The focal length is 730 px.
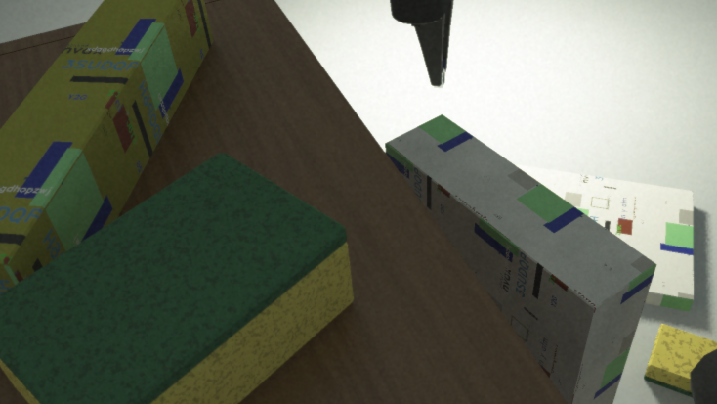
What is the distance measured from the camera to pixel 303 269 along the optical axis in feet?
0.74

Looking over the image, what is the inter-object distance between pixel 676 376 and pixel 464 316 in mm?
510

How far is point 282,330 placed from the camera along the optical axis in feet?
0.76

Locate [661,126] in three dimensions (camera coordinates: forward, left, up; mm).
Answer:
(975, -404, 100)

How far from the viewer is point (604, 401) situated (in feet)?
1.71

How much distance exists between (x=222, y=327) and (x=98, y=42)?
0.17 m

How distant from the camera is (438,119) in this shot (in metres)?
0.55

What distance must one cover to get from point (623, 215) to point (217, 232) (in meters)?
0.69

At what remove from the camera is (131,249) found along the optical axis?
9.18 inches

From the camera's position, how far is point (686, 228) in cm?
81.4

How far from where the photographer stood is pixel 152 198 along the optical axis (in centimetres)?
25.1

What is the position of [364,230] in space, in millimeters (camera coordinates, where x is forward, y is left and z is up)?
(285, -2, -11)

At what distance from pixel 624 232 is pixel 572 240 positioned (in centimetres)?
40.1

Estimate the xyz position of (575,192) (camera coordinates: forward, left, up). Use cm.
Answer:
(86.8, -25.8, 1.2)

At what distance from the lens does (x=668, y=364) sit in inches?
26.85

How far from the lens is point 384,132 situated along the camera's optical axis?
100.6cm

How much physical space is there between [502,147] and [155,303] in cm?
79.7
